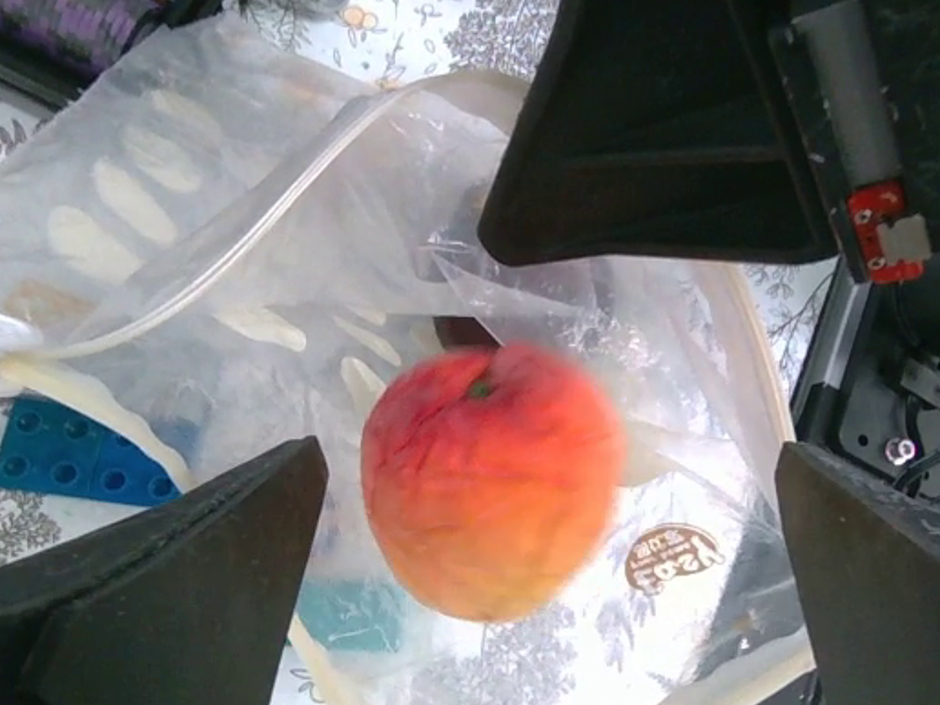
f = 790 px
Q1. Of the statements the orange-red peach is nearer or the blue block located at x=82, y=454 is nearer, regarding closeness to the lens, which one is an error?
A1. The blue block is nearer

Q2. If a sensor reports each object's distance from the lens in meters, which reading would be lower, the blue block located at x=82, y=454 or the orange-red peach?
A2. The orange-red peach

Q3. If the robot grabbed the blue block located at x=82, y=454 when it meant to grab the orange-red peach, did it err to the right or left?
A3. Left

Q4. Starting at the orange-red peach in the picture, which direction, right or left, leads horizontally to the blue block located at x=82, y=454?
A4. Left

